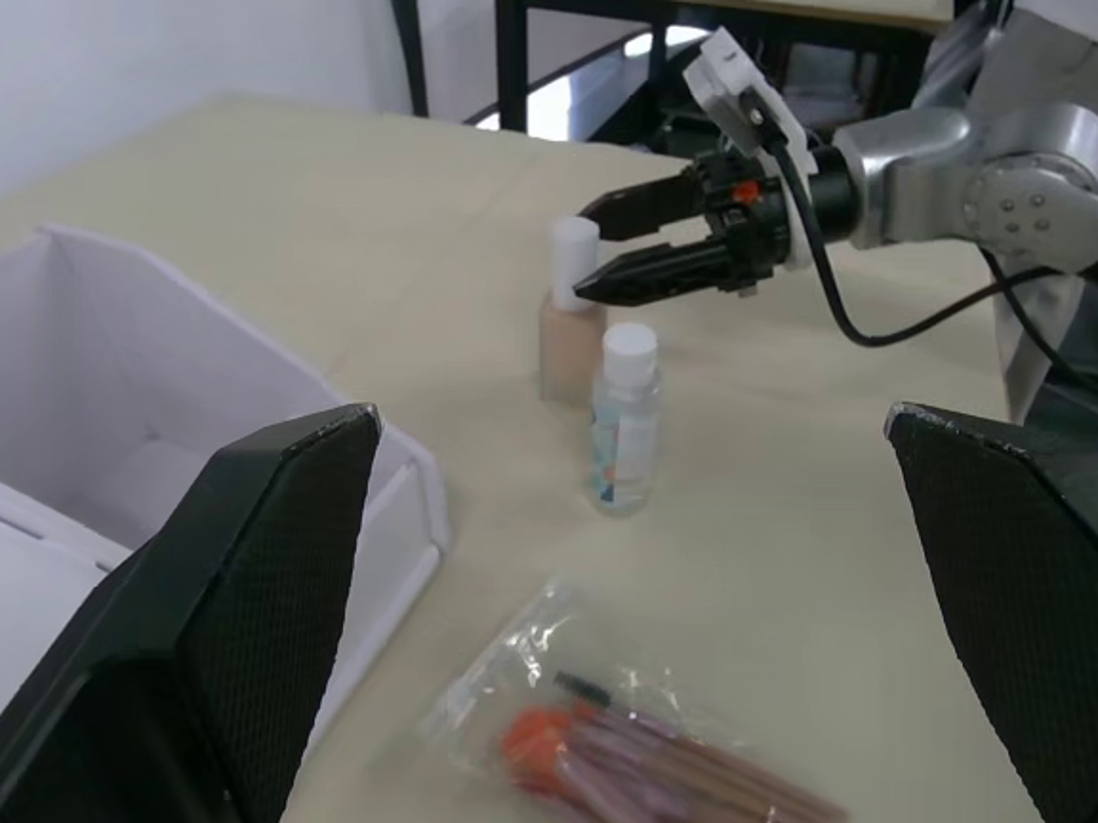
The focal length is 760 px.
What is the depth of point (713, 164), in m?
0.378
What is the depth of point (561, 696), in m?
0.309
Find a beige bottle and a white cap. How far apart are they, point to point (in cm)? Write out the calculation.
Beige bottle: at (572, 321), depth ≈ 40.8 cm
White cap: at (576, 235), depth ≈ 38.9 cm
Offset across the image ≈ 4.3 cm
Depth offset = 40.8 - 38.9 = 1.9 cm
Total distance = sqrt(offset across the image^2 + depth offset^2) = sqrt(4.3^2 + 1.9^2) = 4.7 cm
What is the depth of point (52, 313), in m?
0.329
